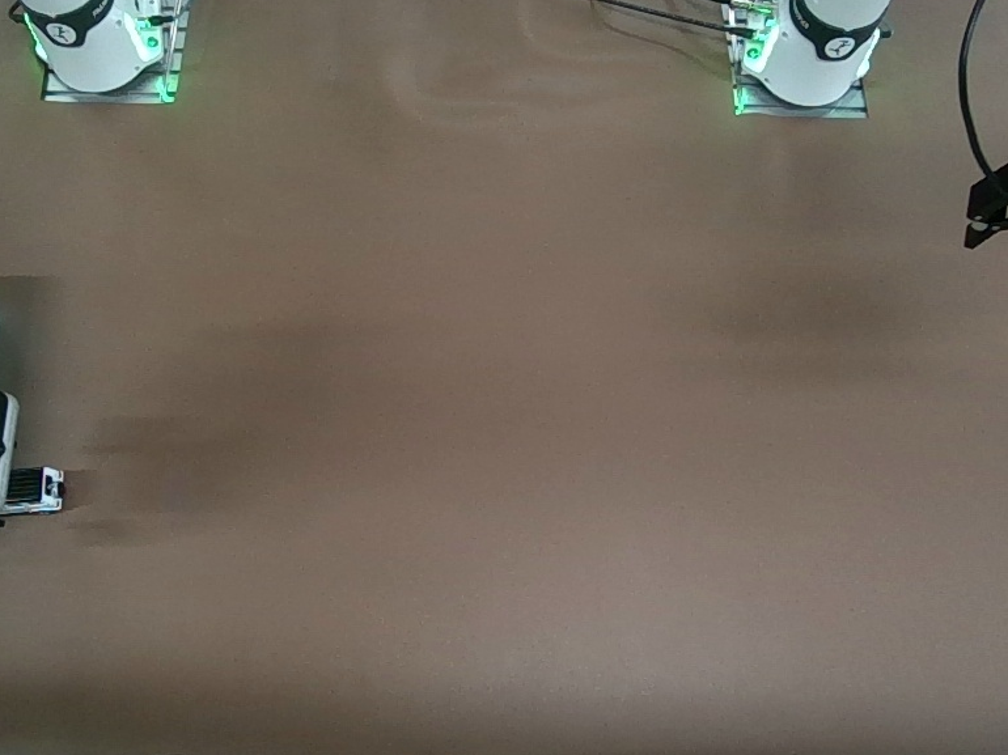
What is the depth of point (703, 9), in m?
1.288
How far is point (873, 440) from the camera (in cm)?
108.6
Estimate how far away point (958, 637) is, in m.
1.010
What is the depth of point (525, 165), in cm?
120.8
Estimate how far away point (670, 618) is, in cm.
101.5
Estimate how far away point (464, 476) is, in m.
1.069
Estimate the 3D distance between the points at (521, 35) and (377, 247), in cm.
39.0
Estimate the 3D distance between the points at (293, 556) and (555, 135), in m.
0.693
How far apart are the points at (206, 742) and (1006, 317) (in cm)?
115.1
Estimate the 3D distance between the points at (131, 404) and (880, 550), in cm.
95.4
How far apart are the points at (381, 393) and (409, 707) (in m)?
0.385
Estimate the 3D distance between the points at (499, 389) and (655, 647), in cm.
36.6
